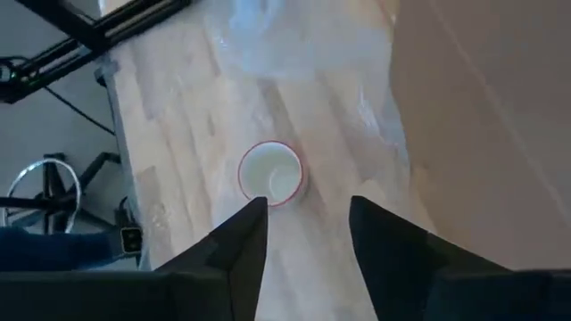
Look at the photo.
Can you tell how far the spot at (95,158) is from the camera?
approx. 153.1 cm

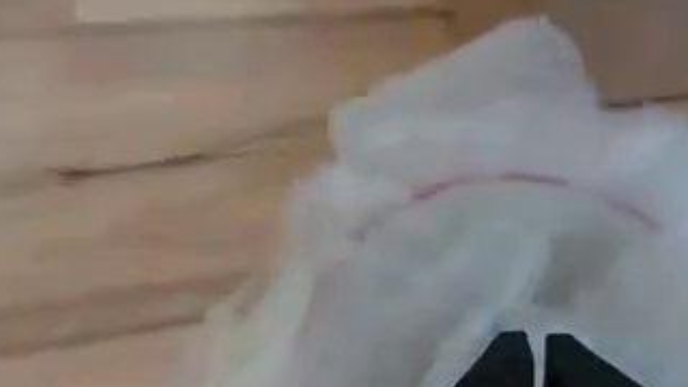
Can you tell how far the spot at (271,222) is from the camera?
approx. 26.1 cm

